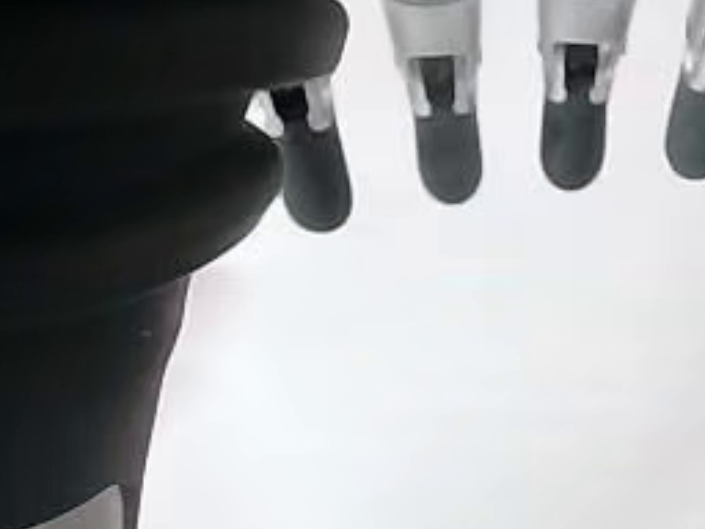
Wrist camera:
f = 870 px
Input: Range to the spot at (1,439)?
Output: Estimated at 5.9 centimetres.
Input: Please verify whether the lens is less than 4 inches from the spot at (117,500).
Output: Yes
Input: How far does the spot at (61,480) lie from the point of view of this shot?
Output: Close to 6.3 centimetres.
